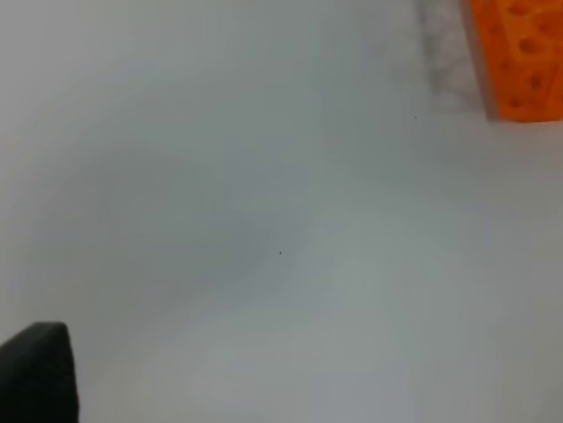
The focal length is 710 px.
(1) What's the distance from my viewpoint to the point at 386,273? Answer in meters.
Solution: Approximately 0.415 m.
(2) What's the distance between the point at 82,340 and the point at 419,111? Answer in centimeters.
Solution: It comes to 26.3 cm.
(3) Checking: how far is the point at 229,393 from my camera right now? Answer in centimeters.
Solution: Its depth is about 37.9 cm.
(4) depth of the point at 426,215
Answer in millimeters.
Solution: 438 mm or so.
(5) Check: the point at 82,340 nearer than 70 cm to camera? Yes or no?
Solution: yes
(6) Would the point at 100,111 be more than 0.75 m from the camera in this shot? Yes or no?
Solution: no
